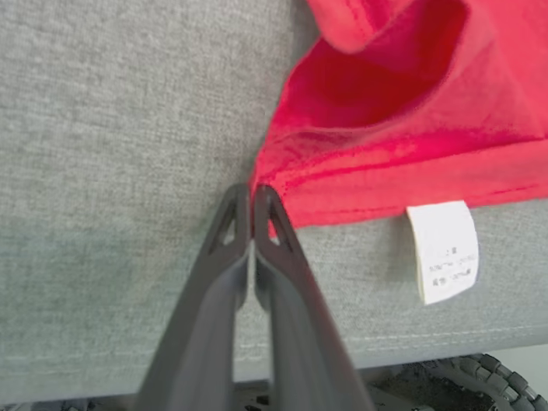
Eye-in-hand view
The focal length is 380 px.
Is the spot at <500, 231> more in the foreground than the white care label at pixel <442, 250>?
No.

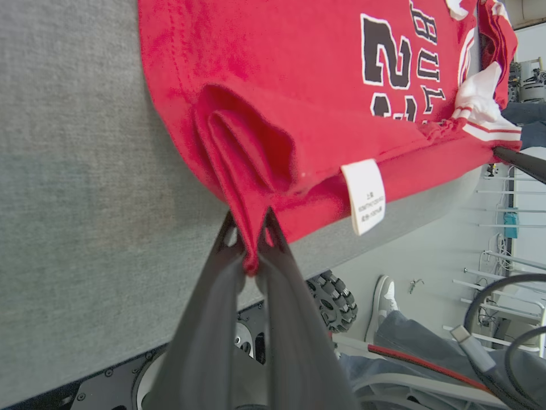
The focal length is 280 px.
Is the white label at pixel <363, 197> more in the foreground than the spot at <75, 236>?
No.

